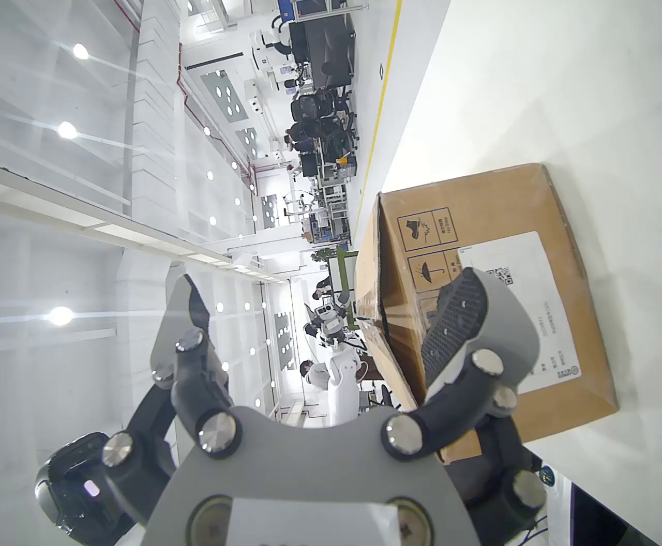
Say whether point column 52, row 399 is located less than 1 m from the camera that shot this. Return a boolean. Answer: False
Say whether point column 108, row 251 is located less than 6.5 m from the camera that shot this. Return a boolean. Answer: True
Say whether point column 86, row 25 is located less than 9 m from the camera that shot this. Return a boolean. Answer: True
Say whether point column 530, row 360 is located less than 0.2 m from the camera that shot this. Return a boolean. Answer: True
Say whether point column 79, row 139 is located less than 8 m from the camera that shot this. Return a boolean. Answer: True
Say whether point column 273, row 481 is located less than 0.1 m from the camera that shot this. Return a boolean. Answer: True
